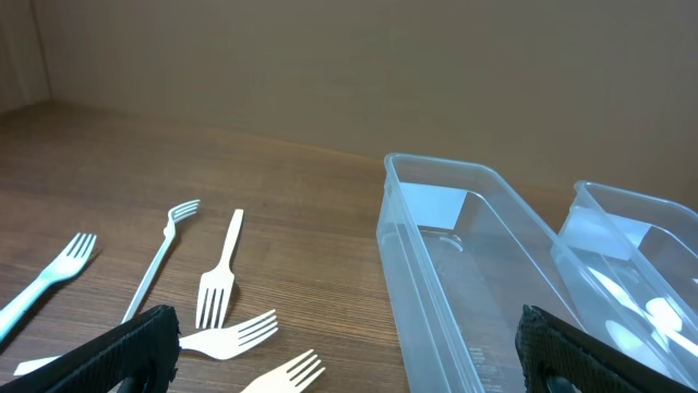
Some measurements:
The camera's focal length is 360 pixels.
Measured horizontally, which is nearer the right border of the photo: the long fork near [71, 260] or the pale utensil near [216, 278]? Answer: the pale utensil
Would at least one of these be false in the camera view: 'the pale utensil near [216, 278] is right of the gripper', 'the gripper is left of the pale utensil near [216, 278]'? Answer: yes
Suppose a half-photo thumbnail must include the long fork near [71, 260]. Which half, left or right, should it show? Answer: left
